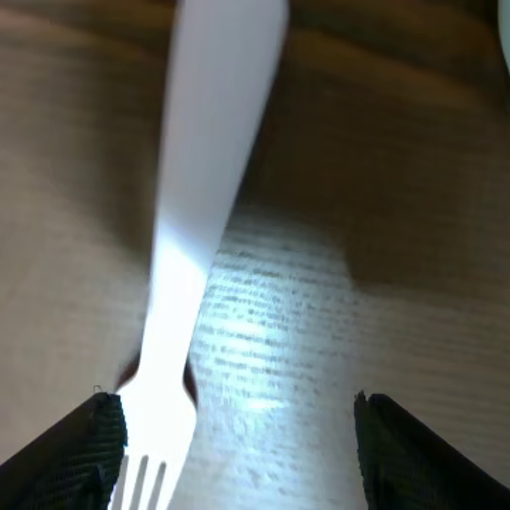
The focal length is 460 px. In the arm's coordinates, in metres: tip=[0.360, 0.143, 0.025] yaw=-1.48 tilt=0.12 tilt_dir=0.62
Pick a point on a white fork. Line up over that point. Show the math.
White fork: pixel (228, 30)
Where the gripper would land: (239, 330)
Offset right in the image ~ -0.003 m
Offset up in the image ~ 0.077 m
Image right, in the arm's axes = (cos(yaw), sin(yaw)) = (cos(-1.48), sin(-1.48)) = (0.091, -0.996)
Image up, in the arm's axes = (-sin(yaw), cos(yaw)) = (0.996, 0.091)
Move = offset right * image right + offset up * image up = -0.003 * (0.091, -0.996) + 0.077 * (0.996, 0.091) = (0.076, 0.010) m
New position = tip + move = (0.360, 0.143) + (0.076, 0.010) = (0.436, 0.153) m
Distance to move = sqrt(0.076**2 + 0.010**2) = 0.077 m
Lined up already (within 0.02 m)? 0.077 >= 0.02, so no
